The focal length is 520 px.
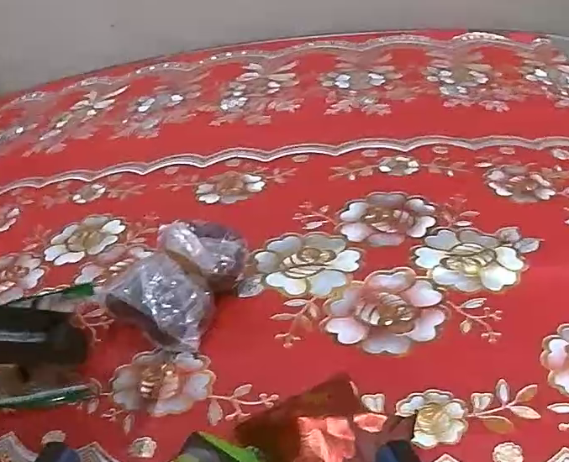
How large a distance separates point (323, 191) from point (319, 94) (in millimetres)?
166

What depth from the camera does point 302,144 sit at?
39.9cm

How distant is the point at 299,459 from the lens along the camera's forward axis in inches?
6.14

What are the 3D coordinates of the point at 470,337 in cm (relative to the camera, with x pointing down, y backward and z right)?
(4.7, -22.7, 8.7)

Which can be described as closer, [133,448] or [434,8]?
[133,448]

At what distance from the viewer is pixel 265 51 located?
0.607 metres

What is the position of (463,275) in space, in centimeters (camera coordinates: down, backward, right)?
(2.1, -26.1, 9.4)

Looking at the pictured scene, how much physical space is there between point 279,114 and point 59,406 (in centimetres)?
31.2

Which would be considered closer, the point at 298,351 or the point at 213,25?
the point at 298,351

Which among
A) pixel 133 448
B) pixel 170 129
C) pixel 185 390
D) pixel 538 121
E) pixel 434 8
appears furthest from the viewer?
pixel 434 8

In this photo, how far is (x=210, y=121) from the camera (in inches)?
18.16

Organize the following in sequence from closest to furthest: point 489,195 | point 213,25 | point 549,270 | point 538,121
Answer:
1. point 549,270
2. point 489,195
3. point 538,121
4. point 213,25

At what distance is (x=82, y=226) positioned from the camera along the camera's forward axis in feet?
1.165

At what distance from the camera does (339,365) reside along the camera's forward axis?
0.225 meters

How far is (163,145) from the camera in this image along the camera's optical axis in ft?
1.433

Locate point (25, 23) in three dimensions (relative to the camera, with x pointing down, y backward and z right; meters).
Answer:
(-0.324, -0.660, -0.368)

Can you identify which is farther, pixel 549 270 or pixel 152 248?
pixel 152 248

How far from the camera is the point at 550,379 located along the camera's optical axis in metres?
0.201

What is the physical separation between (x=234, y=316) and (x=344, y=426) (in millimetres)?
109

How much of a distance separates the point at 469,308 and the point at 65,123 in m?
0.472

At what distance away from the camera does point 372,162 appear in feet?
1.186

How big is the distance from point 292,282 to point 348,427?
119mm

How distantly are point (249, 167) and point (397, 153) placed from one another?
0.356ft
